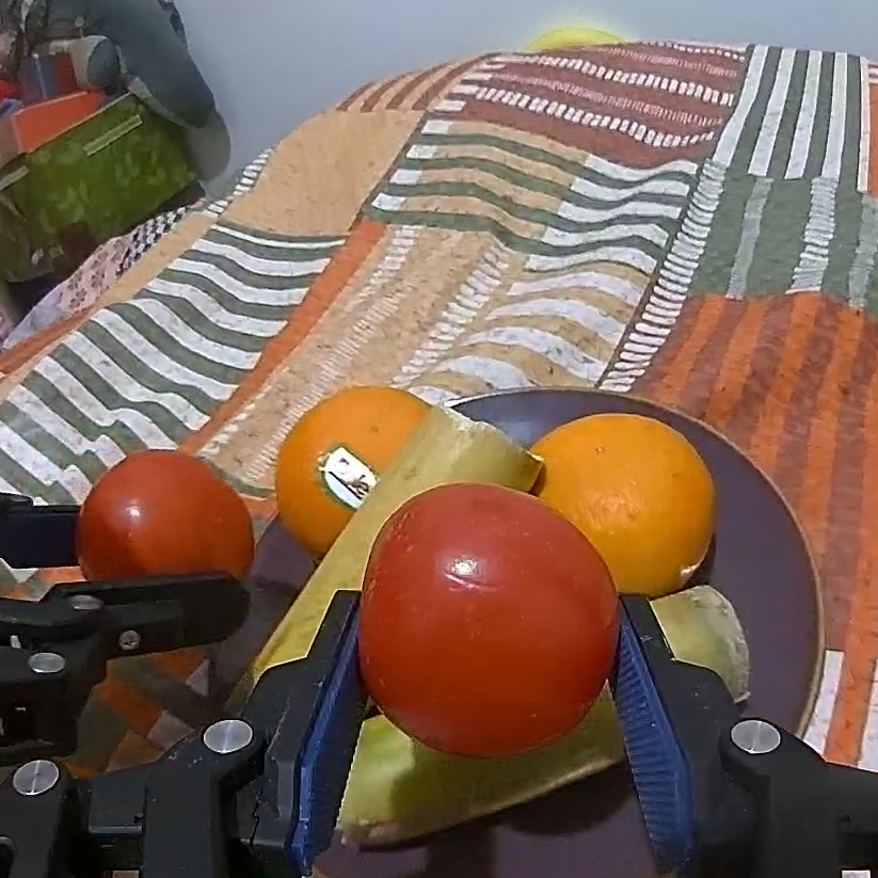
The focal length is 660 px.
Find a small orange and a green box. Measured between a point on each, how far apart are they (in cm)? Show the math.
Small orange: at (631, 483), depth ≈ 17.9 cm
Green box: at (104, 175), depth ≈ 120.6 cm
Offset in the image plane ≈ 109.2 cm
Depth offset = 120.6 - 17.9 = 102.7 cm
Distance = √(offset in the image plane² + depth offset²) = √(109.2² + 102.7²) = 149.9 cm
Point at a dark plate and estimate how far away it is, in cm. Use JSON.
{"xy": [571, 855], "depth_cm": 14.5}
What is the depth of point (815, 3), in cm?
83.9
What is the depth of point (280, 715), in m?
0.081
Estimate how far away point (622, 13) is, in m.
0.984
